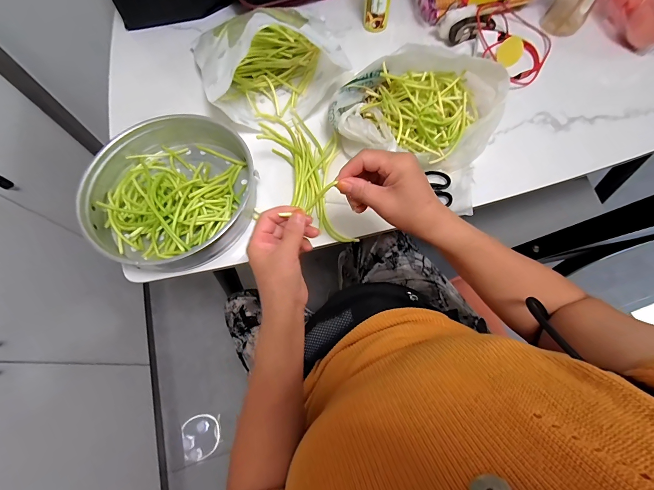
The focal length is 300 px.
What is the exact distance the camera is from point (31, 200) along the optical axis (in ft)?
2.529

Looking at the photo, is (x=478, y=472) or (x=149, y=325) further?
(x=149, y=325)

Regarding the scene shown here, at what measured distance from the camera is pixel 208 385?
1.120 m

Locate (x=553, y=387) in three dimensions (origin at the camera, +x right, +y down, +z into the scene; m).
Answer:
(0.154, 0.097, 0.204)

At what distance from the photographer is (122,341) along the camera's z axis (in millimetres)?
943

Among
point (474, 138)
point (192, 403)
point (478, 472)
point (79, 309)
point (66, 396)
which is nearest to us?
point (478, 472)

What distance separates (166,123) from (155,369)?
0.951 metres

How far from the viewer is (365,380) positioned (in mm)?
286

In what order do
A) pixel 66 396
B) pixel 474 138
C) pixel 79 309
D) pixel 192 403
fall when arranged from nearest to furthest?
pixel 474 138, pixel 66 396, pixel 79 309, pixel 192 403

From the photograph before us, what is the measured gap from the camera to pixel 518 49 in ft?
1.974

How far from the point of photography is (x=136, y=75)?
629 mm

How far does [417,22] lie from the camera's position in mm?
661

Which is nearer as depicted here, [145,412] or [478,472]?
[478,472]

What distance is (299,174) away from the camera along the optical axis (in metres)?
0.500

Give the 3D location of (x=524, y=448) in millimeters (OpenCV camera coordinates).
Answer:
(119, 123, 181)

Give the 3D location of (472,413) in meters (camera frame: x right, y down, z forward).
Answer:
(0.104, 0.120, 0.214)

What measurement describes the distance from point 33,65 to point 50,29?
0.381 feet

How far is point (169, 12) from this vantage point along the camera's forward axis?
2.186ft

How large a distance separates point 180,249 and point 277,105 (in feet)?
1.064

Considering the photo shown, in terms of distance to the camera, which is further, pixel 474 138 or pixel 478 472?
pixel 474 138

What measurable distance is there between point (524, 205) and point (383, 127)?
0.542 m

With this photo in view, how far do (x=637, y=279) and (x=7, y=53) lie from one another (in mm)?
2176

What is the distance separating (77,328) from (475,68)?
42.38 inches
